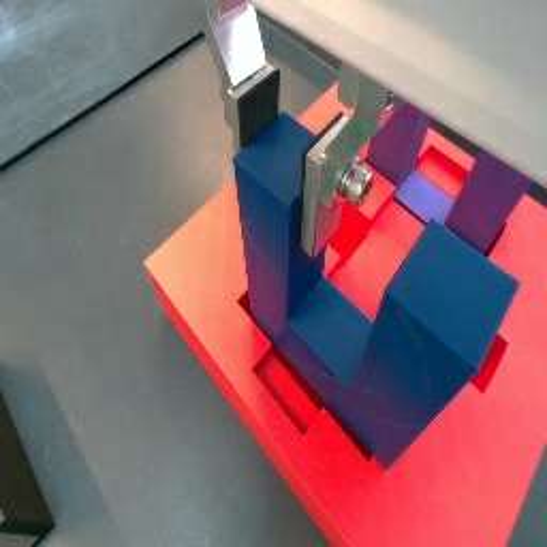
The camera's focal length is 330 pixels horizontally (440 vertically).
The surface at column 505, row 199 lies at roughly 20 cm from the camera.
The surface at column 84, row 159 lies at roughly 34 cm from the camera.
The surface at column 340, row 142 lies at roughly 11 cm from the camera.
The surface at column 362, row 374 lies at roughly 15 cm from the camera.
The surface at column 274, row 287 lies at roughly 17 cm from the camera.
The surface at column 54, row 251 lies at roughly 30 cm from the camera.
